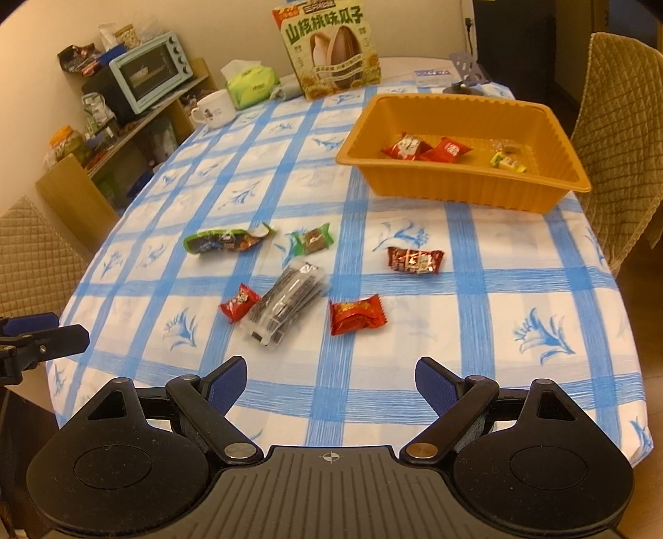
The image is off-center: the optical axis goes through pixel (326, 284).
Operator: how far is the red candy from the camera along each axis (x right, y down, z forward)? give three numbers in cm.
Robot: (2.1, 2.3, 25.6)
